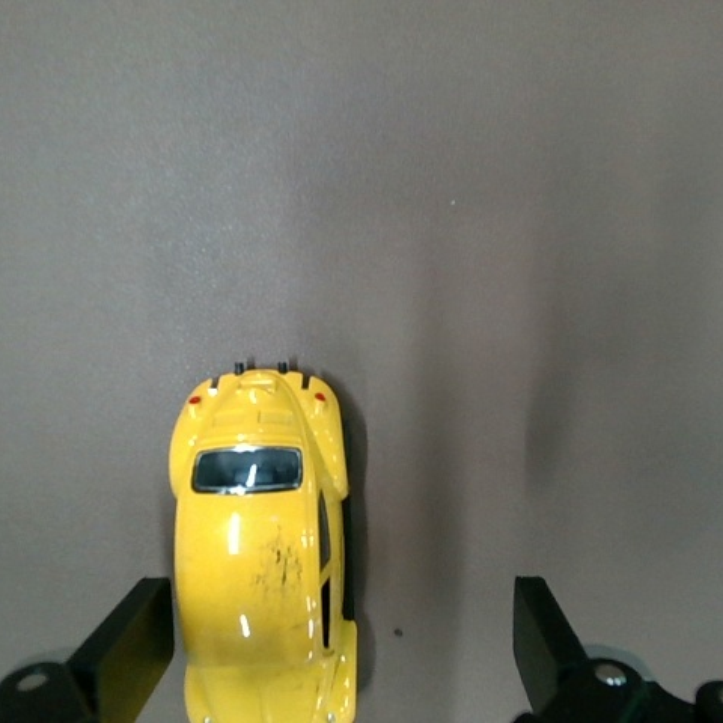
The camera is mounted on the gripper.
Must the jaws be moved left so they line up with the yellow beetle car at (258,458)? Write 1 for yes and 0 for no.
1
